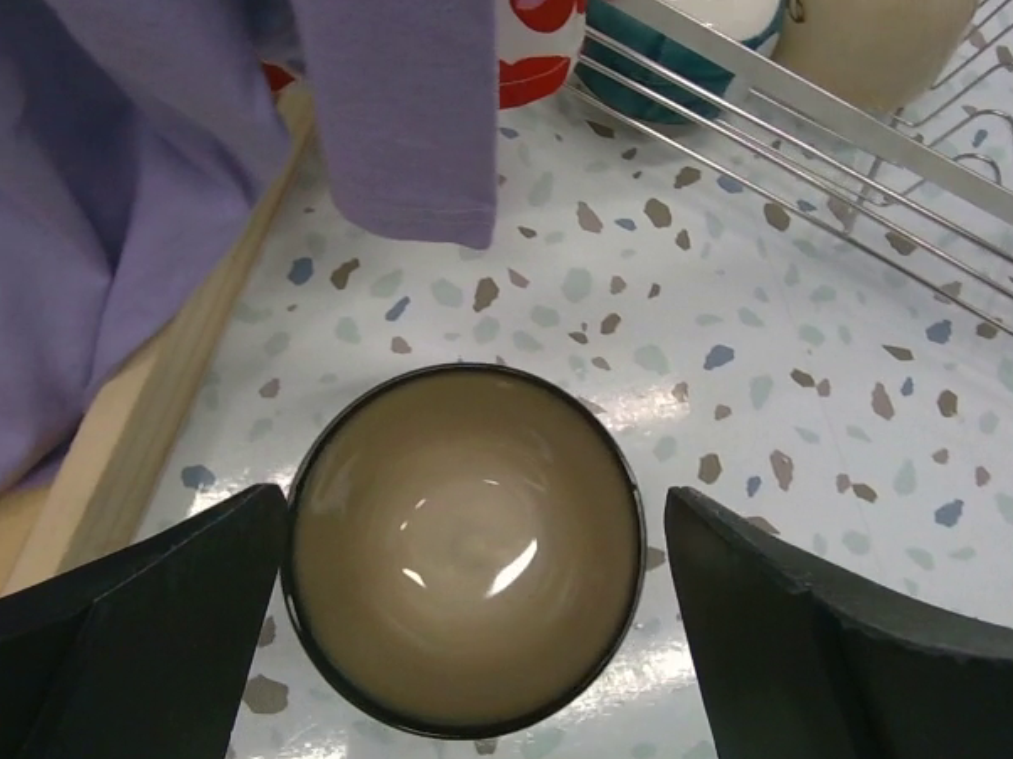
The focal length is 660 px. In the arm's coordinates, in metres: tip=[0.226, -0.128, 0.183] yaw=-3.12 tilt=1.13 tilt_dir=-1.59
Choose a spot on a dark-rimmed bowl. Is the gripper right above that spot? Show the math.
Dark-rimmed bowl: at (466, 542)
Where the gripper would land: (458, 540)
Offset right in the image ≈ 0.003 m
Offset up in the image ≈ -0.001 m
Image right, in the arm's axes = (cos(yaw), sin(yaw)) = (cos(-3.12), sin(-3.12)) = (-1.000, -0.022)
Image up, in the arm's axes = (-sin(yaw), cos(yaw)) = (0.022, -1.000)
Move = offset right × image right + offset up × image up = 0.003 × (-1.000, -0.022) + (-0.001) × (0.022, -1.000) = (-0.003, 0.001) m
New position = tip + move = (0.226, -0.128) + (-0.003, 0.001) = (0.223, -0.127) m
Length of the move = √((-0.003)² + 0.001²) = 0.003 m
Lined up (within 0.02 m)? 0.003 < 0.02, so yes
